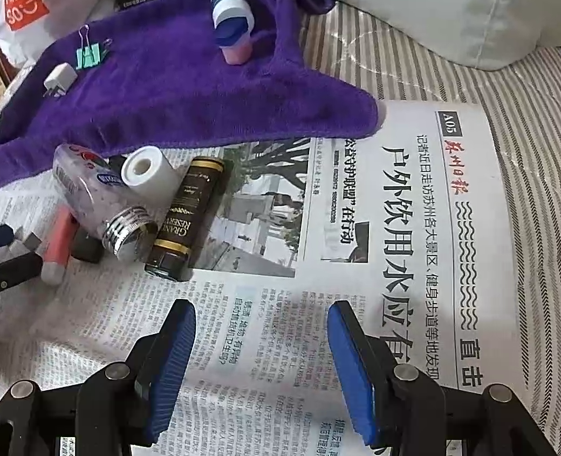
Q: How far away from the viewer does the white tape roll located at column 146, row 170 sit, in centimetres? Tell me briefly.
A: About 18.6 centimeters.
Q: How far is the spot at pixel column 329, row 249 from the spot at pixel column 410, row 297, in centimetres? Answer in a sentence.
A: The distance is about 4.7 centimeters.
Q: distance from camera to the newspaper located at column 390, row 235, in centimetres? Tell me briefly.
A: Approximately 16.1 centimeters.
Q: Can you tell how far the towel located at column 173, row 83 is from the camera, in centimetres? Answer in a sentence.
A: I'd estimate 25.0 centimeters.
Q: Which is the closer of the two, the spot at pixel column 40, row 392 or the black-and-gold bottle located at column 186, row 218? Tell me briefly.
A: Should be the spot at pixel column 40, row 392.
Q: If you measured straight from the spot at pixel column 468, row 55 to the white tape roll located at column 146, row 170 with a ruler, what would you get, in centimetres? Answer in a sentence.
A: I'd say 25.0 centimeters.
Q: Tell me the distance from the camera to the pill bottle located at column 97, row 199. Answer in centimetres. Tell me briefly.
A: About 16.2 centimeters.
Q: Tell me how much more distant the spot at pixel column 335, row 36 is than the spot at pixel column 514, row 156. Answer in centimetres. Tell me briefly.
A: About 8.0 centimeters further away.
